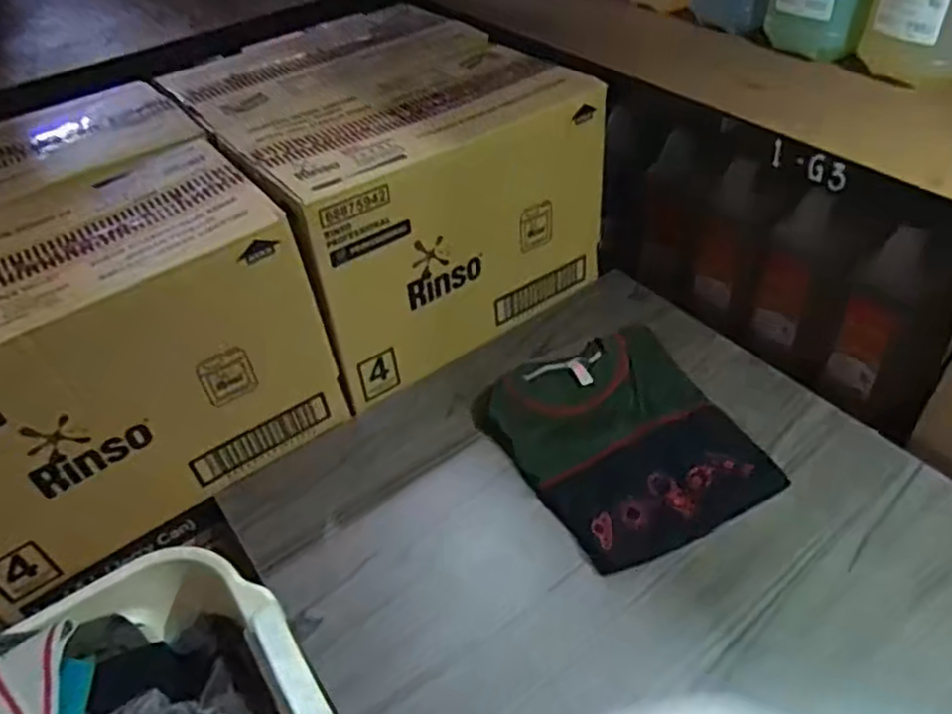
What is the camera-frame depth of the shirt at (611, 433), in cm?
77.2
